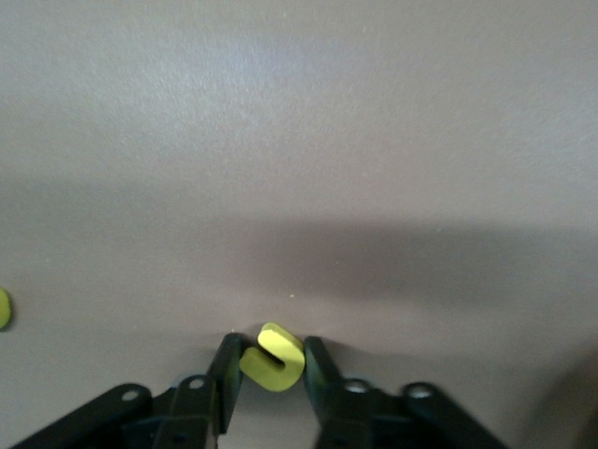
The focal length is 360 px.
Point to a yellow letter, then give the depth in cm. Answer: (273, 357), 15.7 centimeters
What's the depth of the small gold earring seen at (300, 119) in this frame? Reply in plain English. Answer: I can't answer that: there isn't a small gold earring in the photo.
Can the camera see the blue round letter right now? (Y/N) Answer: N
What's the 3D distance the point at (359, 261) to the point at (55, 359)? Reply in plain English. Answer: About 14.5 centimeters.
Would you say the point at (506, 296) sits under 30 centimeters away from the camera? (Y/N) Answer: Y
